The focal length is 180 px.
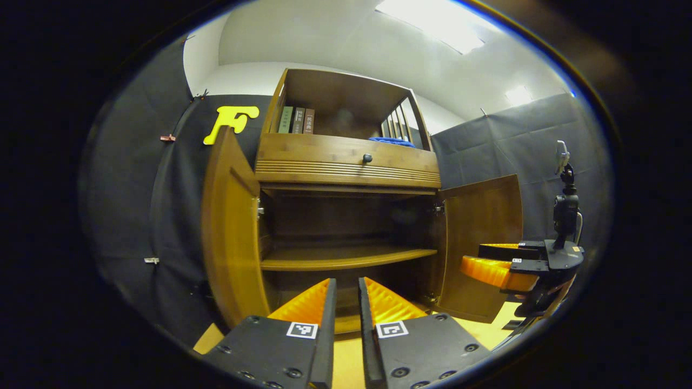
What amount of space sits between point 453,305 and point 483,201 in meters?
0.412

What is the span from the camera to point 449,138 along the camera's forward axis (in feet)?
3.995

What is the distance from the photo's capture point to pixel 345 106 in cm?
80.8

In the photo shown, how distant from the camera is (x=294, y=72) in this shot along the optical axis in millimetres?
522

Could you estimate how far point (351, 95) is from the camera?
712 millimetres

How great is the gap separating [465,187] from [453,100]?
2678mm

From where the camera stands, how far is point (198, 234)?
1.900 feet

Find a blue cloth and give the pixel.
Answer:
[392, 141]

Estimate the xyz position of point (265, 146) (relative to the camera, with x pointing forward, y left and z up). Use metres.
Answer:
(0.396, 0.204, 0.151)

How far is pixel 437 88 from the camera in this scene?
5.787 ft

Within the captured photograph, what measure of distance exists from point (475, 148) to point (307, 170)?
1302 mm

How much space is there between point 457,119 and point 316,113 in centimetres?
277.2

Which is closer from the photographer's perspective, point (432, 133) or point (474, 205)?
point (474, 205)

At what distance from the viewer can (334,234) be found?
765 mm

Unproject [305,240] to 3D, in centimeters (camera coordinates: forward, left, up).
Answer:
(72.2, 17.3, -21.5)

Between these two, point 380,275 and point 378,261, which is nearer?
point 378,261

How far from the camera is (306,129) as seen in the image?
672 mm

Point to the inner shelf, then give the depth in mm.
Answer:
[346,256], 514 mm

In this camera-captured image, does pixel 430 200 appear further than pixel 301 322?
Yes

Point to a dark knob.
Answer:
[367,158]

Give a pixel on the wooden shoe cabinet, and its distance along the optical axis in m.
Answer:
(346,162), 0.447 m
